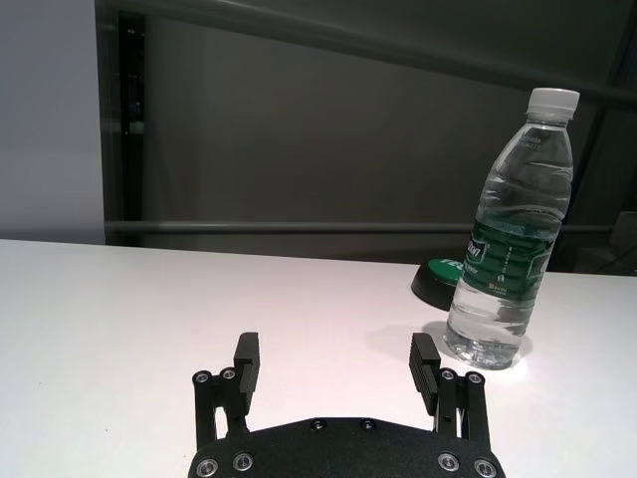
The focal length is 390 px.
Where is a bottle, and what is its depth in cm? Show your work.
Pixel: (525, 198)
Edge pixels: (469, 363), (562, 89)
Span in pixels = sqrt((562 - 469)**2 + (363 - 89)**2) = 289 px
Actual span ~ 21.7 cm
Distance from the camera = focal length * actual span / span in pixels = 390 * 21.7 / 289 = 29.3 cm
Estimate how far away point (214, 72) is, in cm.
75.9
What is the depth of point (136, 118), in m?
0.747
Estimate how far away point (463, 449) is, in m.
0.099
